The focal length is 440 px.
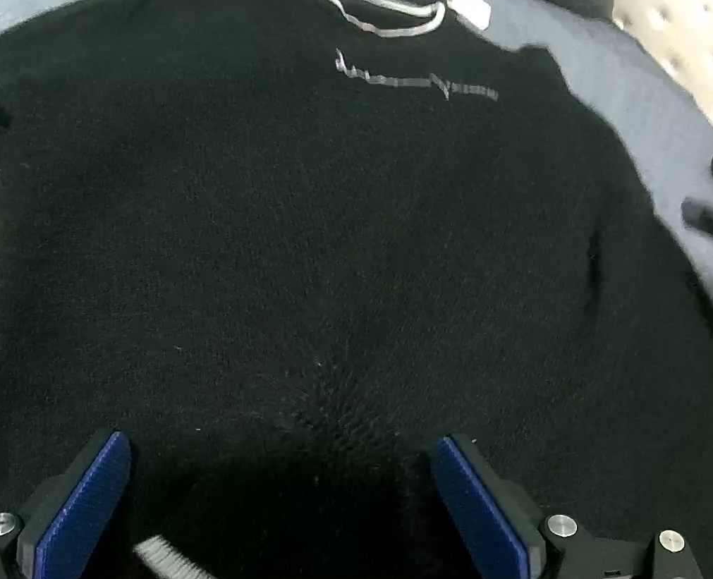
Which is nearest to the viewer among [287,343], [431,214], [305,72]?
[287,343]

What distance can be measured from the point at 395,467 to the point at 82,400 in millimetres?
93

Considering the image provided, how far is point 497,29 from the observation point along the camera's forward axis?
0.483 m

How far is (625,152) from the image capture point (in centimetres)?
32.7

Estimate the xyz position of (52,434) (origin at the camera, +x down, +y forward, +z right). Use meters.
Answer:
(0.040, 0.093, -0.082)

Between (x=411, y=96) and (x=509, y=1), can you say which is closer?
(x=411, y=96)

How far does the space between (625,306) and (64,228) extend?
25.9cm

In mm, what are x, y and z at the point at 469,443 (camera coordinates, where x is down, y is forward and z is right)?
(39, 107, 31)

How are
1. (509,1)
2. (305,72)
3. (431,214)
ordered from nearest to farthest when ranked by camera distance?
(431,214), (305,72), (509,1)

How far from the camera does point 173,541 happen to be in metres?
0.091

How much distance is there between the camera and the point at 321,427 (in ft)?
0.394

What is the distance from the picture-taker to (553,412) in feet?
0.497

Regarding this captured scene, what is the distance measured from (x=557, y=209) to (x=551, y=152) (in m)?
0.065

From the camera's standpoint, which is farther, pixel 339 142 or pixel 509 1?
pixel 509 1

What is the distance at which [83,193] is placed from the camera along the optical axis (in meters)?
0.128

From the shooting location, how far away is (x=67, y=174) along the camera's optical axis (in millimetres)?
127

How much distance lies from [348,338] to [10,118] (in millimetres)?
163

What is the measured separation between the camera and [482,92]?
0.275 metres

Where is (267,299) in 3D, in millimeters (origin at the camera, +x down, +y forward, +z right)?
(3, 137, -28)

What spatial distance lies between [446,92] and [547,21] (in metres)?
0.635

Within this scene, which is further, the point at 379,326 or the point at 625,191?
the point at 625,191

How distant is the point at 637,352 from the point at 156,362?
22.0cm

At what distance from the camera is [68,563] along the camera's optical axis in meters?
0.056
